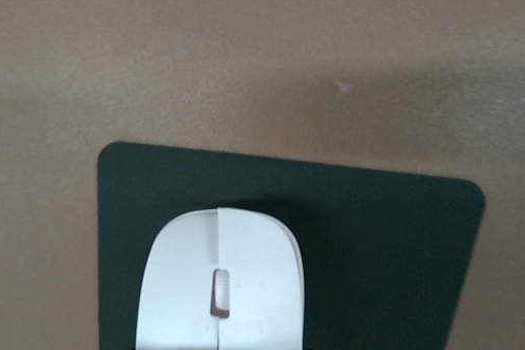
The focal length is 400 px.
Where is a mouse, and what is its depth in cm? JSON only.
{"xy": [218, 329], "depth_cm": 12.7}
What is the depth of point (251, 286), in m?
0.128
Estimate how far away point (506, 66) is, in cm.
14.6
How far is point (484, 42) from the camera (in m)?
0.145
